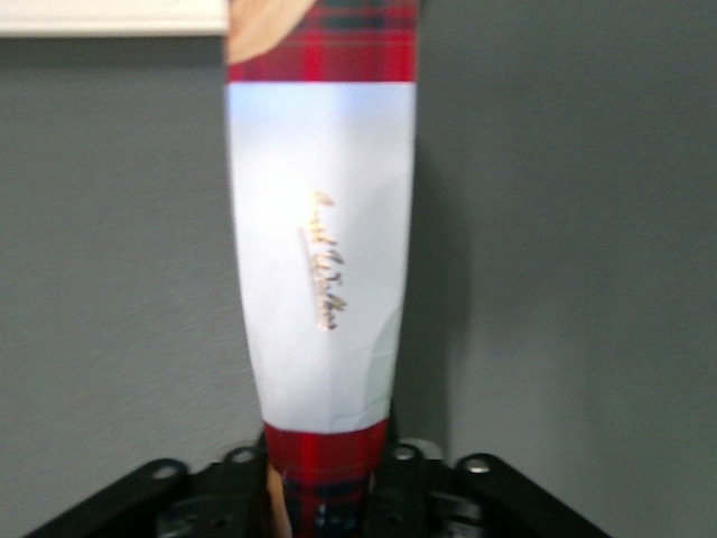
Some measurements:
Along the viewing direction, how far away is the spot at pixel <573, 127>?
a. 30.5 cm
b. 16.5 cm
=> b. 16.5 cm
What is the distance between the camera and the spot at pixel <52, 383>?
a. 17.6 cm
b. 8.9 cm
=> a. 17.6 cm
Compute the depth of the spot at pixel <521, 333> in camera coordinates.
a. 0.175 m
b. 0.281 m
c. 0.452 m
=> a. 0.175 m
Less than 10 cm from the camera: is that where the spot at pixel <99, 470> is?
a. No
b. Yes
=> a. No
